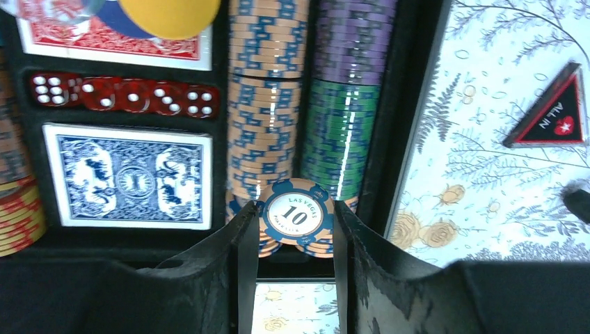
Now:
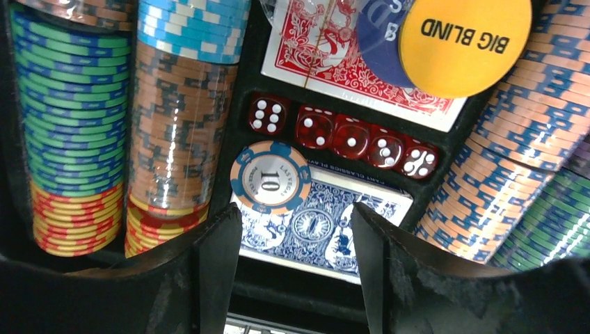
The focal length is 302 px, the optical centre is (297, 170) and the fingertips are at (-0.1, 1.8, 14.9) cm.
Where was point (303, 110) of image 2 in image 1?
[82, 79]
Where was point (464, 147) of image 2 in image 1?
[228, 80]
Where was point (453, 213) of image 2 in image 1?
[233, 137]
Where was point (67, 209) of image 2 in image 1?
out of view
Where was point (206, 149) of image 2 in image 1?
out of view
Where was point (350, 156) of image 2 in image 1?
[138, 111]
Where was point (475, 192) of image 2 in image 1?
[237, 113]
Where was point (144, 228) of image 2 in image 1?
out of view
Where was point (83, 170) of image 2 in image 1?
out of view
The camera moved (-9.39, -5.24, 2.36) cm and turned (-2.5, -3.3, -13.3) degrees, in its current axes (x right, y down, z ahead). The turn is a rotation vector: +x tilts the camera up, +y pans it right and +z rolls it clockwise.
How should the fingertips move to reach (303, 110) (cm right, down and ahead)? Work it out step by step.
In image 1: (82, 79)
Lens distortion: small
Corrected for the turn = (82, 79) rotated by (2.5, 3.3, 13.3) degrees = (131, 24)
Disparity in x = 131 - 303 = -172 px
Pixels from centre = 131 - 297 = -166 px
Depth = (focal length * move right - pixels from centre * move ahead) / disparity = (302 * (-9.39) - (-166) * 2.36) / (-172) = (-2835.78 - (-391.76)) / (-172) = -2444.02 / (-172) = 14.2 cm
Right of the camera = (x - centre x) * depth / focal length = (303 - 297) * 14.2 / 302 = 0.3 cm
Down from the camera = (y - centre y) * depth / focal length = (110 - 170) * 14.2 / 302 = -2.8 cm
Offset = (right, down, depth) - fingertips = (0.3, -2.8, 14.2) - (-0.1, 1.8, 14.9) = (0.4, -4.6, -0.7) cm
Would the fingertips close on that exact spot? no
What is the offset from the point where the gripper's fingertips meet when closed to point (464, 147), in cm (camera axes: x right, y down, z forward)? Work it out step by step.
In image 1: (228, 80)
Lens distortion: small
Corrected for the turn = (228, 80) rotated by (2.5, 3.3, 13.3) degrees = (269, 55)
Disparity in x = 269 - 464 = -195 px
Pixels from centre = 269 - 297 = -28 px
Depth = (focal length * move right - pixels from centre * move ahead) / disparity = (302 * (-9.39) - (-28) * 2.36) / (-195) = (-2835.78 - (-66.08)) / (-195) = -2769.7 / (-195) = 14.2 cm
Right of the camera = (x - centre x) * depth / focal length = (464 - 297) * 14.2 / 302 = 7.9 cm
Down from the camera = (y - centre y) * depth / focal length = (147 - 170) * 14.2 / 302 = -1.1 cm
Offset = (right, down, depth) - fingertips = (7.9, -1.1, 14.2) - (-0.1, 1.8, 14.9) = (8.0, -2.9, -0.7) cm
Would the fingertips close on that exact spot? no
